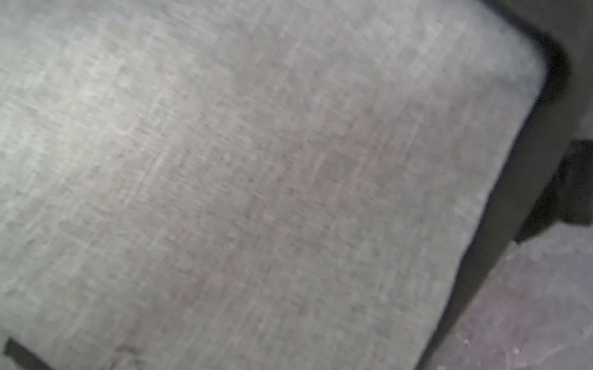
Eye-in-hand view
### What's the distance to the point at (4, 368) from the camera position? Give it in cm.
8.8 cm

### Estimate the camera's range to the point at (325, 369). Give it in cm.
7.6 cm

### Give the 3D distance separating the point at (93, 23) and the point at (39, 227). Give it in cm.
4.4 cm

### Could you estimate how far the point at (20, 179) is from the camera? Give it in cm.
6.4 cm

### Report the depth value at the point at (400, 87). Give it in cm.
8.7 cm

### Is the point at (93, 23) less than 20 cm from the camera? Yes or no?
yes

